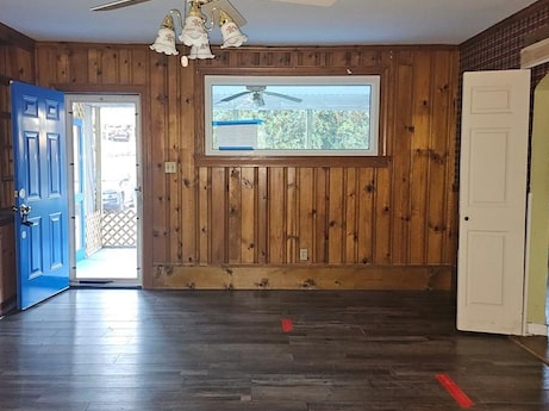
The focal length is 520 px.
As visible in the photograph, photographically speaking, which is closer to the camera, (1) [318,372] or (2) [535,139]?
(1) [318,372]

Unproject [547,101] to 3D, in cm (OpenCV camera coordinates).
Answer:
(209, -80, 406)

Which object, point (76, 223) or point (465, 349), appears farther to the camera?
point (76, 223)

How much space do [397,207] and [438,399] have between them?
279 centimetres

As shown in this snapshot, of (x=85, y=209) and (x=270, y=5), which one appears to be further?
(x=85, y=209)

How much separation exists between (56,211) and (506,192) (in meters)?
4.15

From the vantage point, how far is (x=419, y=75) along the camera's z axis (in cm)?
548

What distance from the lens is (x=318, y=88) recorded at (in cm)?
552

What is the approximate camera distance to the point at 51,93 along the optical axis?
496 cm

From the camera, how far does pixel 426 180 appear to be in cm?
560

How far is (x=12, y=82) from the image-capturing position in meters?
4.40

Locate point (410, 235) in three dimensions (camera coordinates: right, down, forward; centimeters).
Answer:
(145, 32, 562)

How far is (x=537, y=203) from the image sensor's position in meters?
4.15

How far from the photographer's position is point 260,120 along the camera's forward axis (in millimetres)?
5490

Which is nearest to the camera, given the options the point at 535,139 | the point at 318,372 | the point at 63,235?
the point at 318,372

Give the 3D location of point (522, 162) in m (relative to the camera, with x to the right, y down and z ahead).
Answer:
(1.89, -0.33, 4.05)

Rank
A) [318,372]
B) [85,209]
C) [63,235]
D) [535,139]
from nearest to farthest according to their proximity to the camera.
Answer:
[318,372] < [535,139] < [63,235] < [85,209]

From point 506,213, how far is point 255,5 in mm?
2524

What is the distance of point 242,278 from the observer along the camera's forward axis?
556 cm

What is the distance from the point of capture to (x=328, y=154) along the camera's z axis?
5506 mm

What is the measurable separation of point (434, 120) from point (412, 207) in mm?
946

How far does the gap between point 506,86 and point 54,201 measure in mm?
4212

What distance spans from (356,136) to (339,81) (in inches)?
23.9
